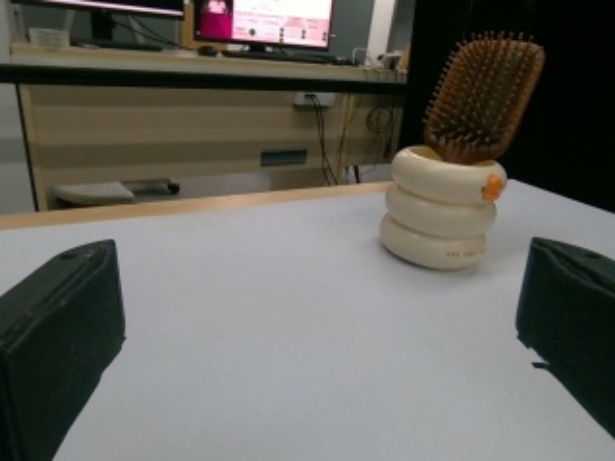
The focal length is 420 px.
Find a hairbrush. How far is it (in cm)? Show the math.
Position in the image: (488, 80)
Opposite edges: (440, 81), (523, 114)
Size in the image = √((523 - 440)² + (114 - 81)²) = 89 px
Actual size ≈ 8.0 cm
Distance = focal length · actual size / size in the image = 420 · 8.0 / 89 = 37.8 cm
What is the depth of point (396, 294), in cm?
34.5
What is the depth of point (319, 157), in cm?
177.8
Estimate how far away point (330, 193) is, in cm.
62.9
